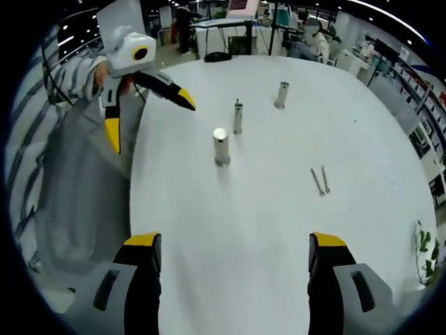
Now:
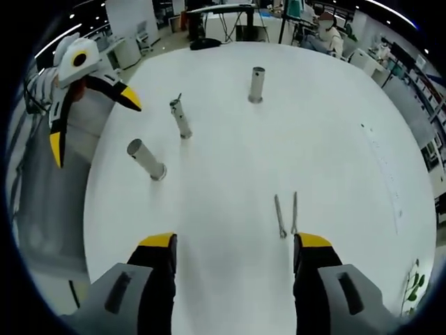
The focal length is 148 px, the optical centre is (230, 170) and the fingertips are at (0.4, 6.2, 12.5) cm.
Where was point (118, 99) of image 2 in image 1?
[171, 98]
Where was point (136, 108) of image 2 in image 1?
[191, 108]
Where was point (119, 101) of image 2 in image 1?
[173, 100]
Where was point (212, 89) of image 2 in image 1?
[244, 97]
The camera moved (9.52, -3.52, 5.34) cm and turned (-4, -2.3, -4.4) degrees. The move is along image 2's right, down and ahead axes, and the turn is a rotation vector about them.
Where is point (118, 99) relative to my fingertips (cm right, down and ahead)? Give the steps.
Same point in image 1: (171, 98)
Lens distortion: too large to triangulate
Depth by eye ≈ 16.4 cm
Right of the camera ≈ -17.9 cm
Down from the camera ≈ -11.3 cm
From the fingertips = (right, down, depth) - fingertips = (-17.9, -11.3, 16.4) - (0.4, 6.2, 12.5) = (-18.3, -17.5, 3.9) cm
Is that point where the fingertips would close? no
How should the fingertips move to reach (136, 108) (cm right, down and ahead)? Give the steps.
Same point in image 1: (191, 108)
Lens distortion: too large to triangulate
Depth by eye ≈ 18.6 cm
Right of the camera ≈ -15.1 cm
Down from the camera ≈ -9.9 cm
From the fingertips = (right, down, depth) - fingertips = (-15.1, -9.9, 18.6) - (0.4, 6.2, 12.5) = (-15.5, -16.1, 6.1) cm
Is that point where the fingertips would close? no
